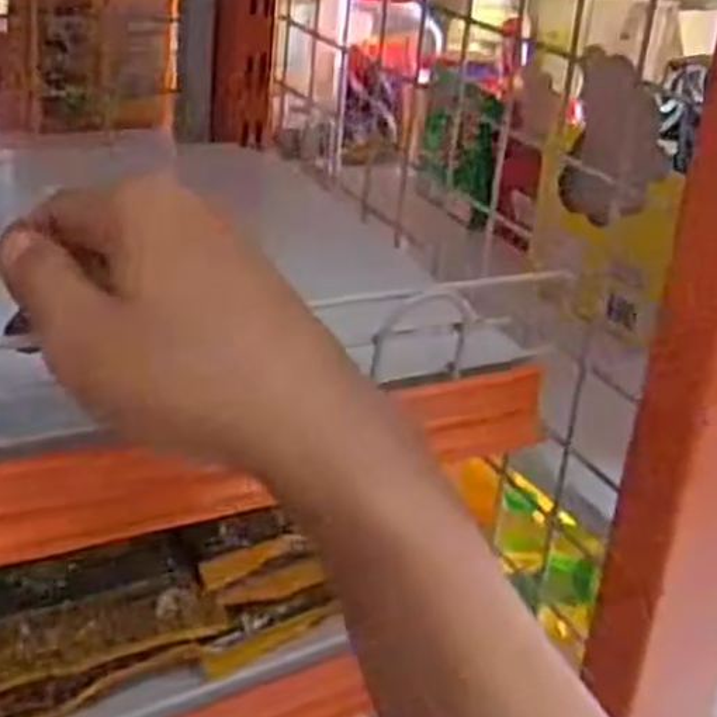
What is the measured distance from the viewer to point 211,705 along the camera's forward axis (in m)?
0.528

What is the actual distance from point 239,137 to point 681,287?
0.413m

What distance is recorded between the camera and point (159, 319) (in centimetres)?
28.4

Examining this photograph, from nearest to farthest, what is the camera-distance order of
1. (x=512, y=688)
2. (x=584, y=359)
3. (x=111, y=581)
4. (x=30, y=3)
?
(x=512, y=688)
(x=111, y=581)
(x=584, y=359)
(x=30, y=3)

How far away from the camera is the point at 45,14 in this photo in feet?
2.611

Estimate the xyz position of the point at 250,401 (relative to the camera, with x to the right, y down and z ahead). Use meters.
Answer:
(-0.028, 0.011, 0.277)

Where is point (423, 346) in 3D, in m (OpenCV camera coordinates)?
(0.027, -0.005, 0.424)

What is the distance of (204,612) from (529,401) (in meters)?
0.182

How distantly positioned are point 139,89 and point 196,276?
1.890ft

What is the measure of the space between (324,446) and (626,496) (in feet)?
0.793

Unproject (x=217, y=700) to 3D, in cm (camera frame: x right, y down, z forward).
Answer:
(-6.8, 16.7, 52.8)

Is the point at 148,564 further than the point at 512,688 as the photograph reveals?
Yes

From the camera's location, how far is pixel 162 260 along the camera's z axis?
292mm

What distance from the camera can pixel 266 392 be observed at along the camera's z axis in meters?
0.277

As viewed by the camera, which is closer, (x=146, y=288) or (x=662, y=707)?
(x=146, y=288)

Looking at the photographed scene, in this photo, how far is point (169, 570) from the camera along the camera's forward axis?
0.490m

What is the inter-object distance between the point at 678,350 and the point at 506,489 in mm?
206

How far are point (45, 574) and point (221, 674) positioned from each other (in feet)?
0.337

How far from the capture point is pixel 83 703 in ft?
1.642

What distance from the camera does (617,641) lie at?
487 millimetres

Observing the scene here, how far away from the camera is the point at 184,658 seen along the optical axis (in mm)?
508

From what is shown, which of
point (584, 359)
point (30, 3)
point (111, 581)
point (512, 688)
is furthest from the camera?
point (30, 3)

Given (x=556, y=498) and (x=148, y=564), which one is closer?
(x=148, y=564)
